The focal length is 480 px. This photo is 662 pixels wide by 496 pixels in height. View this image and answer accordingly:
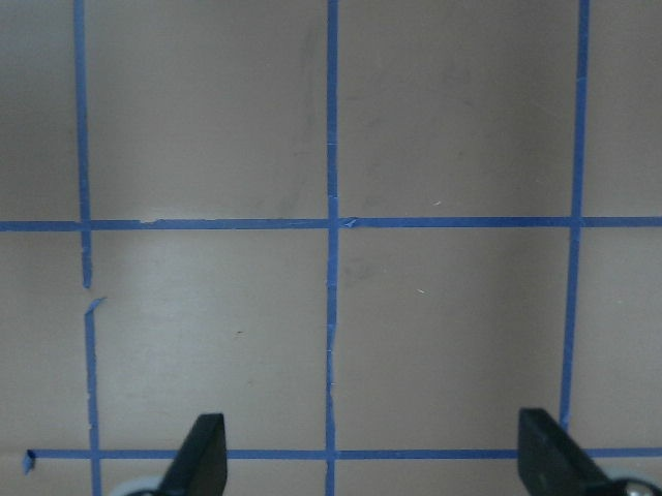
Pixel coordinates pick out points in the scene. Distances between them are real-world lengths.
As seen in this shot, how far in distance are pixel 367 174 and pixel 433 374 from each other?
211 mm

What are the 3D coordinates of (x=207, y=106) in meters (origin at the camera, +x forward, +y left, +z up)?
(0.456, 0.119, 0.136)

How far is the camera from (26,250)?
47.3 cm

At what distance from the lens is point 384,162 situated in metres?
0.460

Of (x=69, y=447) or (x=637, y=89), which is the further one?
(x=69, y=447)

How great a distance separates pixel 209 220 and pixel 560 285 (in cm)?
34.9

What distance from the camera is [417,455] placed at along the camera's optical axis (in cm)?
49.3

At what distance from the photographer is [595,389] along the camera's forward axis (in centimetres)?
48.3

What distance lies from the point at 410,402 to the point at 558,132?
0.300m

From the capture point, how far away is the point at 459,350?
480 millimetres

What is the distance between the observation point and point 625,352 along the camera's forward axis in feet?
1.570

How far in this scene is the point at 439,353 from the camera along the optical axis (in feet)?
1.576

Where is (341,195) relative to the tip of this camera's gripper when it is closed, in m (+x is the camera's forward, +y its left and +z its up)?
(0.304, 0.003, 0.110)

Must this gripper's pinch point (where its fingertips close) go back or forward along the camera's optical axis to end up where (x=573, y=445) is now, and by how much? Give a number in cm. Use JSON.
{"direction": "back", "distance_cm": 3.9}

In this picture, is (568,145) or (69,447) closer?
(568,145)

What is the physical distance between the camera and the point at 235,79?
0.453 m

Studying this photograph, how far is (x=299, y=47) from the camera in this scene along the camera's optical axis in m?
0.449

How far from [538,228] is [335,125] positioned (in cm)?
22.0

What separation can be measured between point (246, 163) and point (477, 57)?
0.784 ft

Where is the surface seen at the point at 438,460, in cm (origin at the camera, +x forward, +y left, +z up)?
(49.3, -10.8, -21.7)

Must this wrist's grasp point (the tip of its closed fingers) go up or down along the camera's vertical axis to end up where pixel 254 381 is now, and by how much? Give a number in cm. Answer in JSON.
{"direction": "down", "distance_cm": 7.6}

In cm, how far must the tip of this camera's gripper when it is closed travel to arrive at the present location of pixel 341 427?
35.2

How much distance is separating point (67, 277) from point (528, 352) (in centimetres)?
46.4

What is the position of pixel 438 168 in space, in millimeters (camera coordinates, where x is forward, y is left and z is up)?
(460, -101, 77)
